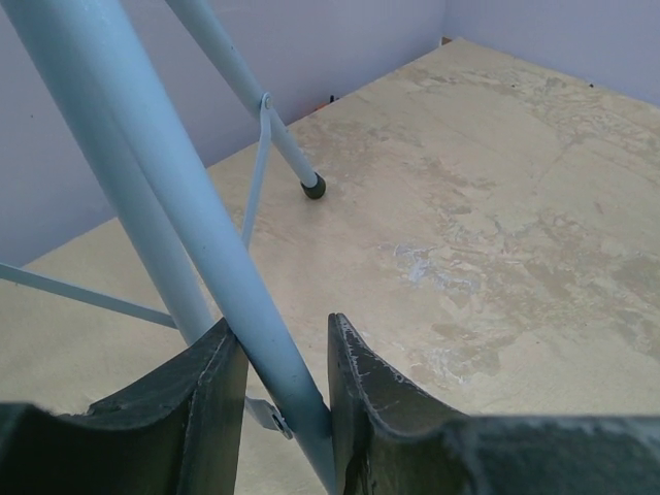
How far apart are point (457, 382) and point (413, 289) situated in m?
0.075

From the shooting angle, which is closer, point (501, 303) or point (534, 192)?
point (501, 303)

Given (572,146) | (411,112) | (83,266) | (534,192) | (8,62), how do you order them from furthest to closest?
(411,112) → (572,146) → (534,192) → (83,266) → (8,62)

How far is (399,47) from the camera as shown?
1.847ft

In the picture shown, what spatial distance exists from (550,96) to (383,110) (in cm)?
18.0

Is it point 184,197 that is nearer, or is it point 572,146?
point 184,197

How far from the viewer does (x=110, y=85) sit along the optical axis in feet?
0.288

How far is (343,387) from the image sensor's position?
8.7 cm

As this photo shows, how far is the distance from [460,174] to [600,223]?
11.8 centimetres

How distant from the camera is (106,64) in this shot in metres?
0.087

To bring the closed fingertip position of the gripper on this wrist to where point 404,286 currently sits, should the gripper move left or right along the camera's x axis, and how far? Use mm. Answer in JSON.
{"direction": "right", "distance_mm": 68}

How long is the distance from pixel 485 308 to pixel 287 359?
236 millimetres

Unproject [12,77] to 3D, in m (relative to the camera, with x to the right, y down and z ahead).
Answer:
(-0.217, -0.116, 0.292)

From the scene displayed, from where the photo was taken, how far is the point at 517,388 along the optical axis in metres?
0.275

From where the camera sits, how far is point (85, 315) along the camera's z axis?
325 millimetres

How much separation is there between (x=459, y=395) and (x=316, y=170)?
240mm

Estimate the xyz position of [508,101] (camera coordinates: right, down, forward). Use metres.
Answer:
(0.192, -0.157, 0.486)

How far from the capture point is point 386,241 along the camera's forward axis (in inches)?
14.13

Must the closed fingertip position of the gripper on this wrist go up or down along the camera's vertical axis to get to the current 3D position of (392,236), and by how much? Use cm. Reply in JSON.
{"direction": "up", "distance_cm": 3.4}

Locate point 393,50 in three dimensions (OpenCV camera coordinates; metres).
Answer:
(0.078, -0.246, 0.556)

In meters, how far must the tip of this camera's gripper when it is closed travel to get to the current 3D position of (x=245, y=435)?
0.148

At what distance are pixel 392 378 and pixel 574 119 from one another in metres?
0.462

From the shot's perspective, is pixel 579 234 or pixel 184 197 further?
pixel 579 234

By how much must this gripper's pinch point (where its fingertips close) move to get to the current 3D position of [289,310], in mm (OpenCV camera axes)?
(-16, 21, 172)

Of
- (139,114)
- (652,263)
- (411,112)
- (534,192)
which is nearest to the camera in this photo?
(139,114)

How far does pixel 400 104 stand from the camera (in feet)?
1.613

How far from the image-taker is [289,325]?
31.2 centimetres
